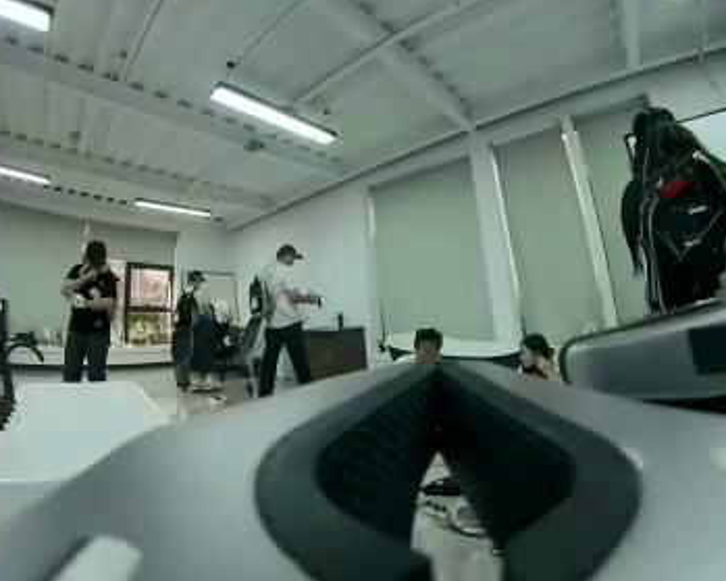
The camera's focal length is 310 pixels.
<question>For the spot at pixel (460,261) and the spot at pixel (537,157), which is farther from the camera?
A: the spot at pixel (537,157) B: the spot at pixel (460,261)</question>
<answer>B</answer>
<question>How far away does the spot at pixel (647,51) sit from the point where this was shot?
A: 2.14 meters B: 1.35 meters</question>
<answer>B</answer>
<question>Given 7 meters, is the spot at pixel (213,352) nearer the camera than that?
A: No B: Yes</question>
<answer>B</answer>
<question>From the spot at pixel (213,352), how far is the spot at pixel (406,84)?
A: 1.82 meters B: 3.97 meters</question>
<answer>B</answer>
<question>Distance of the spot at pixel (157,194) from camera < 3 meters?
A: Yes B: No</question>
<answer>B</answer>
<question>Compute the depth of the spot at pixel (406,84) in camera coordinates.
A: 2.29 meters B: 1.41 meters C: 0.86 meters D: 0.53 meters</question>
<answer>A</answer>
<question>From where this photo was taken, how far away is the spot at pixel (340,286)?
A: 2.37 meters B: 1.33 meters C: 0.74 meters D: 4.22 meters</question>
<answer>D</answer>
